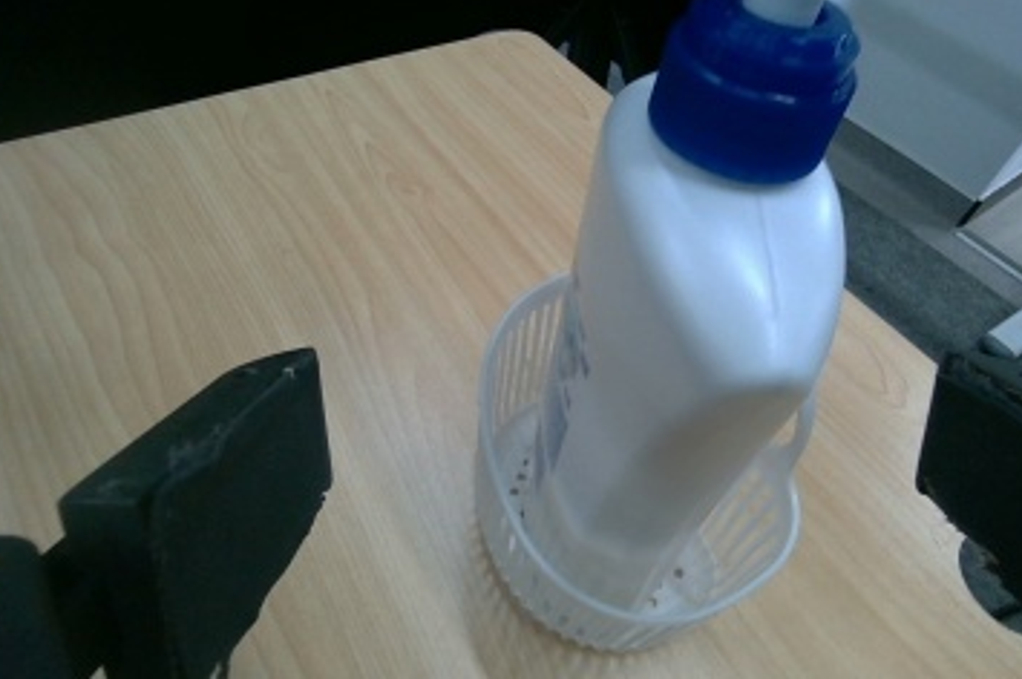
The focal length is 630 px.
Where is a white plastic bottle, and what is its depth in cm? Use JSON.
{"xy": [706, 320], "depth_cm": 11.5}
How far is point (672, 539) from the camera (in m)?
0.190
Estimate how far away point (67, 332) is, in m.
0.324
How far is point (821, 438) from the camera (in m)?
0.333
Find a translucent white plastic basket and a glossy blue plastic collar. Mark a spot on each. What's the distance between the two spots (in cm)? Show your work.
Translucent white plastic basket: pixel (534, 346), depth ≈ 26.2 cm
Glossy blue plastic collar: pixel (752, 76), depth ≈ 10.6 cm
Gap in the image plane ≈ 6.7 cm
Depth gap = 26.2 − 10.6 = 15.6 cm
Total distance = √(gap in the image plane² + depth gap²) = √(6.7² + 15.6²) = 17.0 cm
